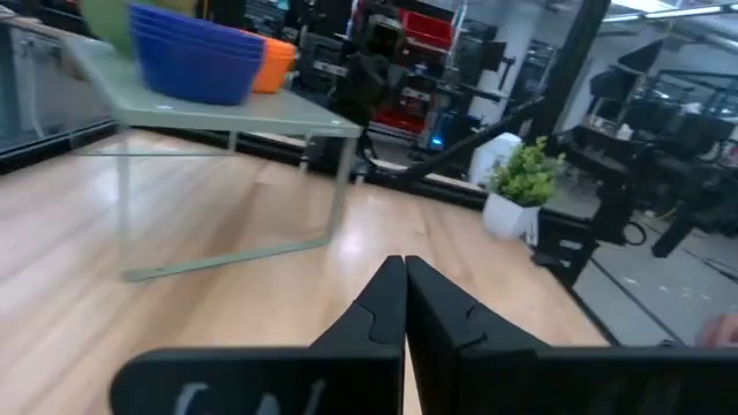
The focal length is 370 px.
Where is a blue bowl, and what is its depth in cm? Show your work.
Pixel: (193, 74)
Endpoints: (184, 98), (195, 47)
Apparent size = sqrt((195 - 184)**2 + (98 - 47)**2) = 52 px
Actual size ~ 4.4 cm
Distance = focal length * actual size / apparent size = 370 * 4.4 / 52 = 31.3 cm
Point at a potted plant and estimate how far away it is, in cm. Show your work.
Pixel: (521, 179)
Endpoints: (490, 176), (551, 196)
Apparent size = sqrt((551 - 490)**2 + (196 - 176)**2) = 64 px
Actual size ~ 10.0 cm
Distance = focal length * actual size / apparent size = 370 * 10.0 / 64 = 57.8 cm
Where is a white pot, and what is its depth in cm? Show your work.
Pixel: (511, 219)
Endpoints: (483, 210), (536, 226)
Apparent size = sqrt((536 - 483)**2 + (226 - 210)**2) = 55 px
Actual size ~ 10.1 cm
Distance = focal length * actual size / apparent size = 370 * 10.1 / 55 = 67.9 cm
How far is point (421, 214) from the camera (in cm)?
64.1
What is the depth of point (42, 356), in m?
0.241
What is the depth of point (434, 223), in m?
0.625
